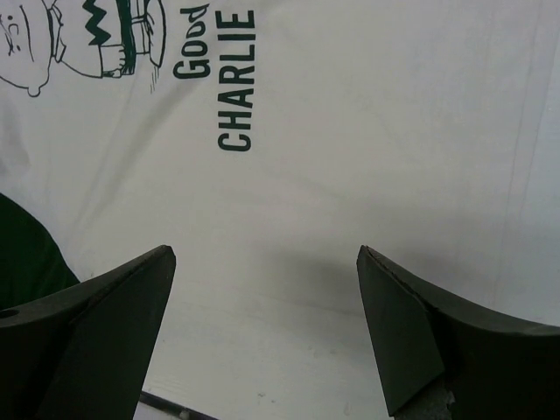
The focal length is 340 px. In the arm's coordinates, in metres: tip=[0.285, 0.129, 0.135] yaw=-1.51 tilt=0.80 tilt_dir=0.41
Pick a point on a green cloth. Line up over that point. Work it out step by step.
Green cloth: pixel (36, 271)
Going straight down, the gripper lands at: (325, 215)
Offset right in the image ≈ -0.319 m
Offset up in the image ≈ -0.080 m
Image right, in the arm's axes = (cos(yaw), sin(yaw)) = (cos(-1.51), sin(-1.51)) = (0.061, -0.998)
Image up, in the arm's axes = (-sin(yaw), cos(yaw)) = (0.998, 0.061)
Move = offset right × image right + offset up × image up = -0.319 × (0.061, -0.998) + (-0.080) × (0.998, 0.061) = (-0.099, 0.313) m
Goal = tip + move = (0.285, 0.129) + (-0.099, 0.313) = (0.186, 0.442) m
Length of the move = √((-0.099)² + 0.313²) = 0.328 m
Lined up to begin with (within 0.02 m)? 0.328 ≥ 0.02, so no
